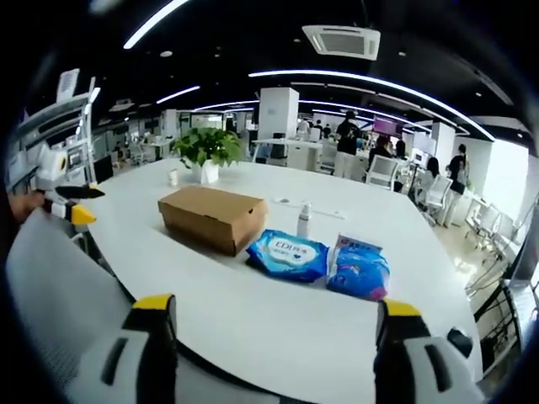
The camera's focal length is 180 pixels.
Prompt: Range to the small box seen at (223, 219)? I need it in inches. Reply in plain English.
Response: The distance between the lens and the small box seen at (223, 219) is 14.8 inches.

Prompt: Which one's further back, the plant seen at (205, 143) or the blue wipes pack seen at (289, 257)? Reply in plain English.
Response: Out of the plant seen at (205, 143) and the blue wipes pack seen at (289, 257), the one further from the camera is the plant.

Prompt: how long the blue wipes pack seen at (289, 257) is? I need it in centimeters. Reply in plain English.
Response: At full length, the blue wipes pack seen at (289, 257) measures close to 16.9 centimeters.

